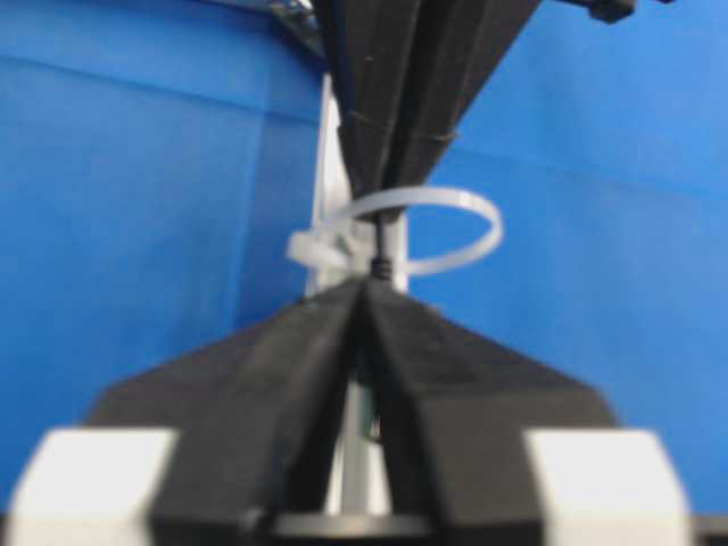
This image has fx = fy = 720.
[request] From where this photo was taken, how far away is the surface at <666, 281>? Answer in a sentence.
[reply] The depth is 30.8 cm.
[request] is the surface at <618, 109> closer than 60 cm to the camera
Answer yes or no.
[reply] yes
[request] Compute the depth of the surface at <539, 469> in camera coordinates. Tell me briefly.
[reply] Approximately 6.5 cm.
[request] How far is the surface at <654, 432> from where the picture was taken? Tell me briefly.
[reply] Roughly 26.3 cm from the viewpoint.
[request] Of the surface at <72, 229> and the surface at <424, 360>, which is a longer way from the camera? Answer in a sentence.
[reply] The surface at <72, 229> is the more distant one.
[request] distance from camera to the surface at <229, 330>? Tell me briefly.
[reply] 24.8 cm, roughly.
